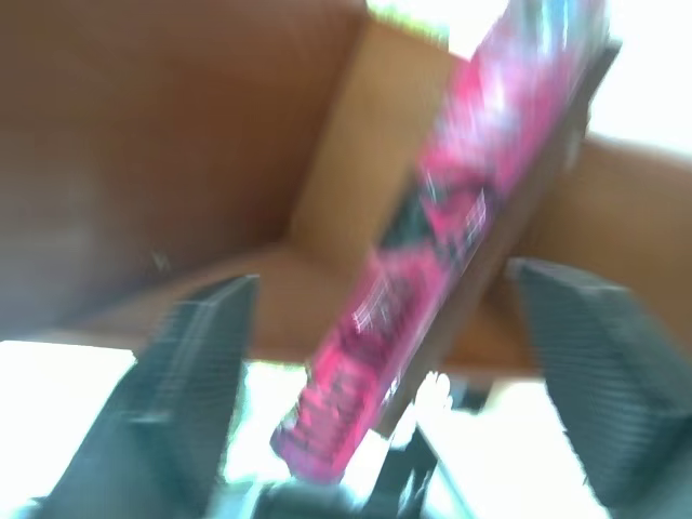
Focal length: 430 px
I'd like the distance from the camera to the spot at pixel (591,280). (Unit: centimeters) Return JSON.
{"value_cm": 8.2}
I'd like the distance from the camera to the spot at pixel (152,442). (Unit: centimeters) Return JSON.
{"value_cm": 6.1}
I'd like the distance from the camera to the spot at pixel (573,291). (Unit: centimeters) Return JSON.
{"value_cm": 8.1}
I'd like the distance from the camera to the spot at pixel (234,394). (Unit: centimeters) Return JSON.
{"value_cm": 8.9}
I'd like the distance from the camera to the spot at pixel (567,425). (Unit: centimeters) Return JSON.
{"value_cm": 8.3}
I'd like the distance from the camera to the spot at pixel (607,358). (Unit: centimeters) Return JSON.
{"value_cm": 6.9}
